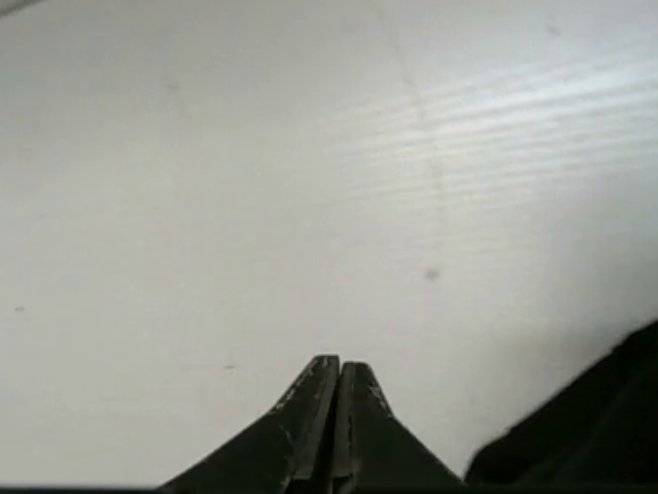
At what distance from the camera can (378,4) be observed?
1.045 feet

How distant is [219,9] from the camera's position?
358 mm

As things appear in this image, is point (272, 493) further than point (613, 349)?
No

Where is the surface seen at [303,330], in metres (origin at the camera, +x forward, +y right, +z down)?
(0.345, -0.012, 0.042)

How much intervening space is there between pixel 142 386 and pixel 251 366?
0.076 m

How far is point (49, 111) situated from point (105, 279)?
105mm

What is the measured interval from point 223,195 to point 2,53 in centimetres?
18.1

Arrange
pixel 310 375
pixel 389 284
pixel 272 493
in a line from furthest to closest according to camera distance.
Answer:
pixel 389 284 > pixel 310 375 > pixel 272 493

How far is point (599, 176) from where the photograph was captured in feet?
0.910

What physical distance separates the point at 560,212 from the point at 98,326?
0.270 m

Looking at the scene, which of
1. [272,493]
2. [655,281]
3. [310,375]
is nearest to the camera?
[272,493]

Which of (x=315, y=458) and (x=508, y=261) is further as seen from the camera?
(x=508, y=261)

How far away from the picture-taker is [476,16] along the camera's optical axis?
0.298 metres

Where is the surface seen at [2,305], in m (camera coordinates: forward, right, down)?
(0.444, -0.207, 0.038)

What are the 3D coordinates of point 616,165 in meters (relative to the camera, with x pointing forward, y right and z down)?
(0.274, 0.117, -0.033)

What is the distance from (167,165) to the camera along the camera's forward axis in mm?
378

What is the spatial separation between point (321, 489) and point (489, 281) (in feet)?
0.752

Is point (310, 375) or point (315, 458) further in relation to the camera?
point (310, 375)

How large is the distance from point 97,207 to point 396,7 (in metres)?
0.204

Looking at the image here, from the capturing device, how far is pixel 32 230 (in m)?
0.427

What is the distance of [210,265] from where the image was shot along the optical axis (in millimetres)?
368

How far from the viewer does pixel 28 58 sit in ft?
1.382

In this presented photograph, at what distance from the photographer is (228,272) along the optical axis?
0.363m
